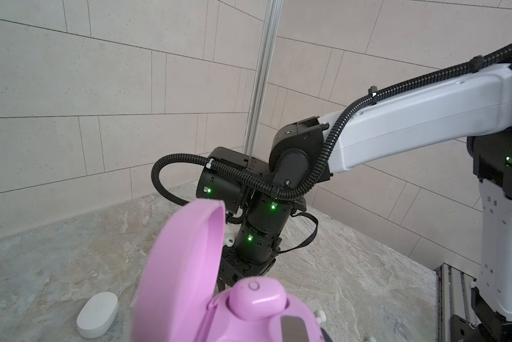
- If you cut the photo vertically between the lid and the seated lilac earbud at x=258, y=293, would the seated lilac earbud at x=258, y=293 be on the left-hand piece?
A. no B. yes
- A. no
- Looking at a see-through print of this image from the printed side, is the lid to the left or right of the seated lilac earbud at x=258, y=293?
A. left B. right
- A. left
